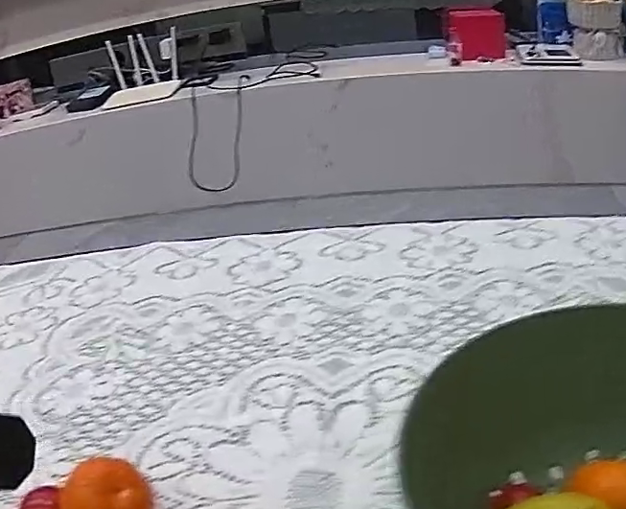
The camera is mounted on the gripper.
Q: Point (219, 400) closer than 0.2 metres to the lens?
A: no
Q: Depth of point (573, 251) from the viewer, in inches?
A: 21.4 inches
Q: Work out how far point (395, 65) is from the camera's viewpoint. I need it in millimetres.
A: 1796 millimetres
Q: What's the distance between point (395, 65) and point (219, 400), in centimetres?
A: 150.6 centimetres
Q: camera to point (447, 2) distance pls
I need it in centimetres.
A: 189.6 centimetres
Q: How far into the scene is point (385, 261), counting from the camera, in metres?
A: 0.566 metres
